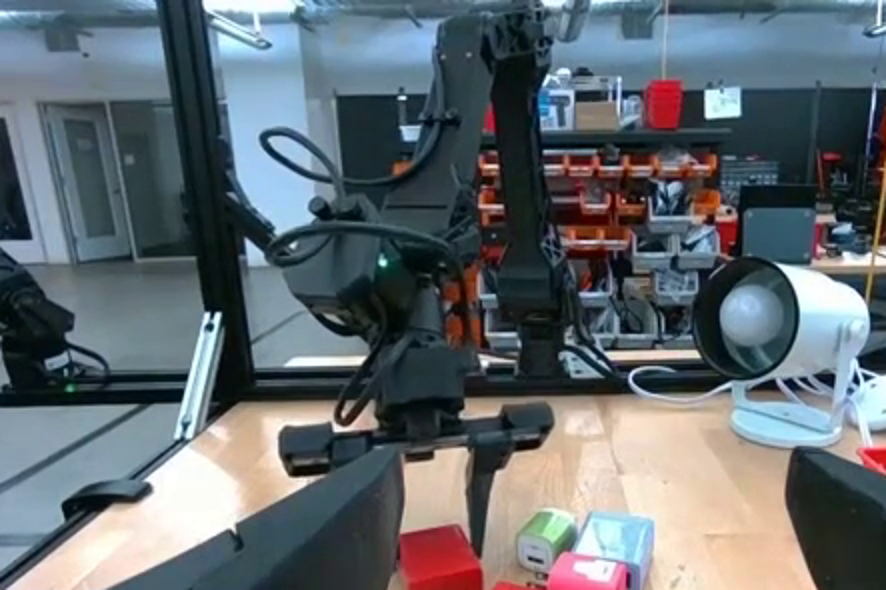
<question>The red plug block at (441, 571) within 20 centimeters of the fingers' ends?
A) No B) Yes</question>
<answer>A)</answer>
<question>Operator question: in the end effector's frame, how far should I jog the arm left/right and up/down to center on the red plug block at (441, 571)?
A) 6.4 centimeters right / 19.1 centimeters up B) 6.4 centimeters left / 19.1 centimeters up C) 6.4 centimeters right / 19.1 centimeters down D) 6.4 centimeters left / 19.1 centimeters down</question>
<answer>D)</answer>
